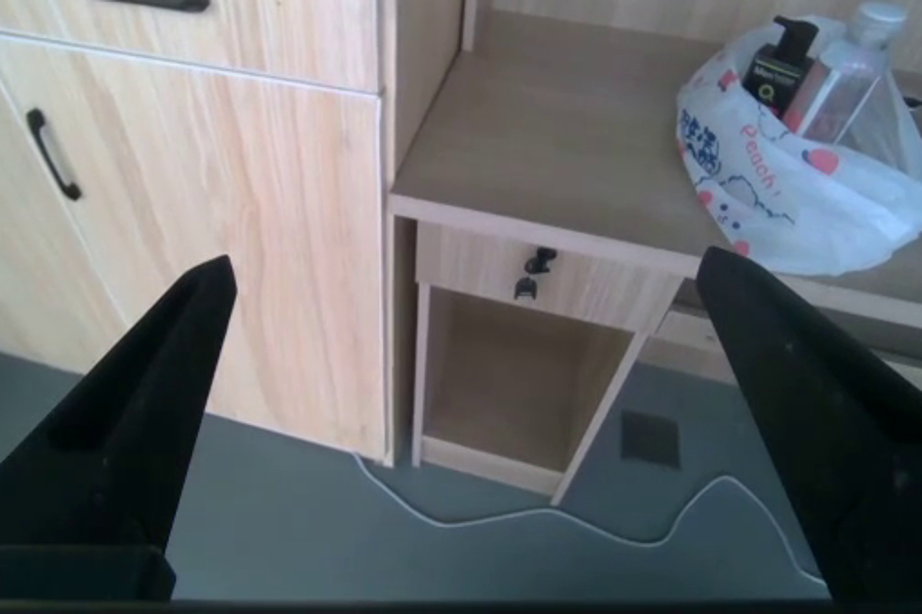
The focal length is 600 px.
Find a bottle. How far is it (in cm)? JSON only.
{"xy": [846, 71], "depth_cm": 51.1}
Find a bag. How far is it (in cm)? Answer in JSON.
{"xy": [817, 206], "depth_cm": 50.8}
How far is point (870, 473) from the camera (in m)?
0.08
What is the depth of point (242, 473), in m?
1.08
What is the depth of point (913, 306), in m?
0.53
